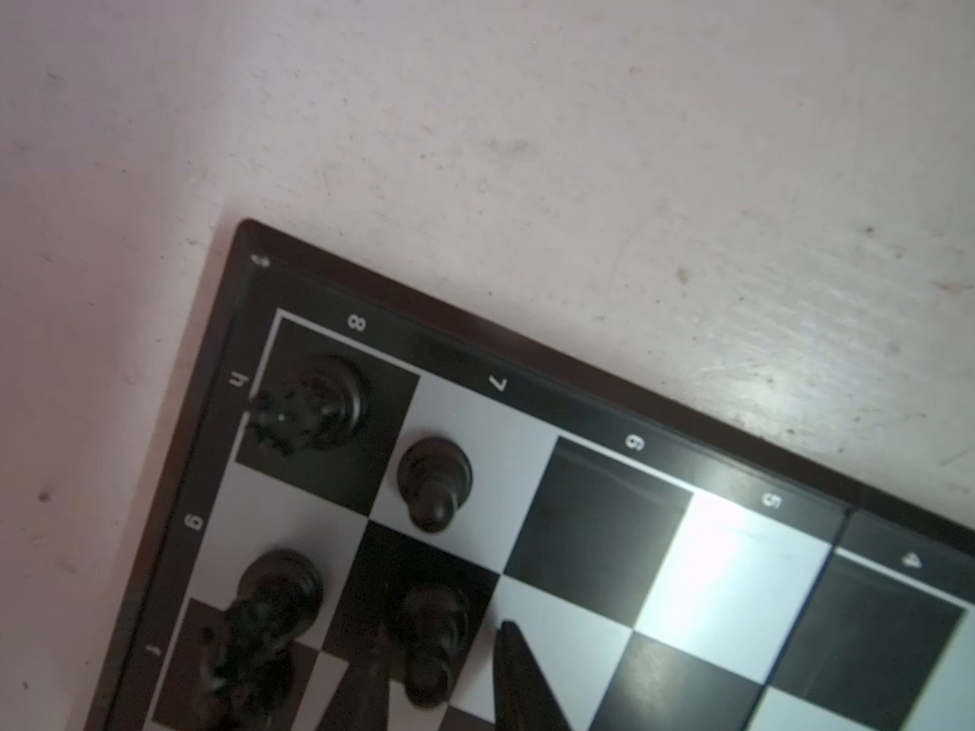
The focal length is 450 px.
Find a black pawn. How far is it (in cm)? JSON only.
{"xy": [435, 475], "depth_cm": 8.9}
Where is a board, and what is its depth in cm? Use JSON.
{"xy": [790, 643], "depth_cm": 10.0}
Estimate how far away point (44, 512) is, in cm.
12.0
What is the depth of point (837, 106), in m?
0.103
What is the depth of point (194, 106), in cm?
10.7
